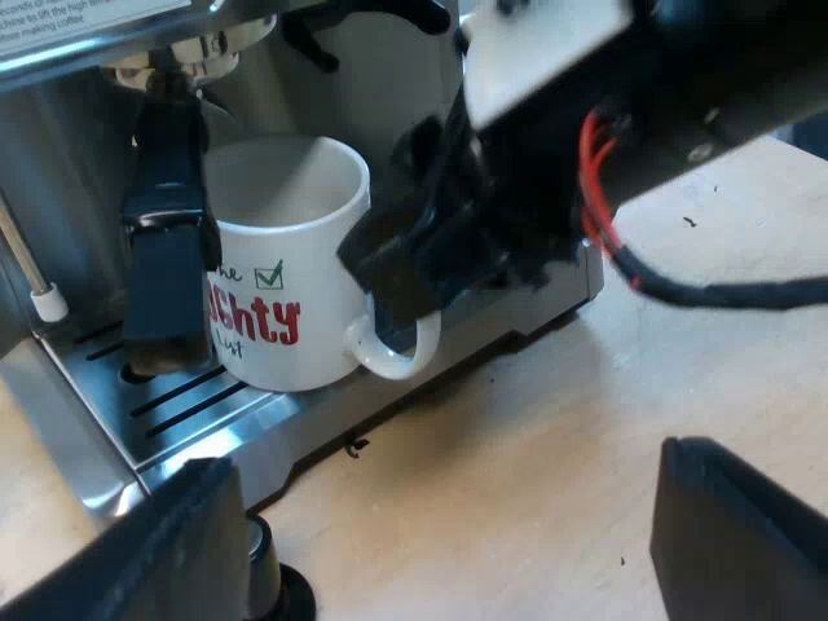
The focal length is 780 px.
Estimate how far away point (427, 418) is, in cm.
43.4
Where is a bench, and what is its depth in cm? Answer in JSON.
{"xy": [544, 427], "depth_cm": 43.2}
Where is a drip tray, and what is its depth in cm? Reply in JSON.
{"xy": [194, 414], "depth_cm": 36.0}
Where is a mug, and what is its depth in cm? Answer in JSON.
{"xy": [287, 246], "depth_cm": 31.1}
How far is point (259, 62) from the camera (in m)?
0.40
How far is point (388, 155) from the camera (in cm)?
49.4
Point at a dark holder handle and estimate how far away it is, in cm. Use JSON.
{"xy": [166, 246], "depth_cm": 22.5}
